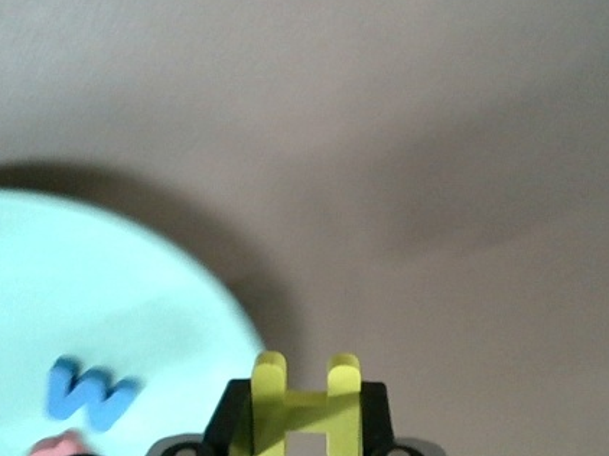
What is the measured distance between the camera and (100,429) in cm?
27.0

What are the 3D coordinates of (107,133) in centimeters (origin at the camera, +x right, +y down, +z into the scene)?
(-7.5, -3.6, 21.8)

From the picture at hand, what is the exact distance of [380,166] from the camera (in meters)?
0.225

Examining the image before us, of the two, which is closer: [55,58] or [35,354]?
[55,58]

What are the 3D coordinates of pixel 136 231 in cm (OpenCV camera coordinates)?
(-6.0, 0.1, 20.6)

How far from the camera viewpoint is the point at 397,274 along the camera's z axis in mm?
248

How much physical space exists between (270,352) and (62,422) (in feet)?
0.595

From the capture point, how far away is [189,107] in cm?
21.4

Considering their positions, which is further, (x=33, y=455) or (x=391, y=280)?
(x=33, y=455)

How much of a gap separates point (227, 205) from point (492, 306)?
0.130 m

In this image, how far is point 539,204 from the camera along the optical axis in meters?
0.233

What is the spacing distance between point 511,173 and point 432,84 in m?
0.052

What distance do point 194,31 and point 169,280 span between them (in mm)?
103

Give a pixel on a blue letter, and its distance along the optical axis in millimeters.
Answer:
[93, 396], 263 millimeters

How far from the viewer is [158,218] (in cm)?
23.4

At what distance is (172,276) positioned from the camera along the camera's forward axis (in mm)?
240

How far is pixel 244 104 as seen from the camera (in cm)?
21.4

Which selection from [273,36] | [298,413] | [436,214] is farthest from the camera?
[436,214]
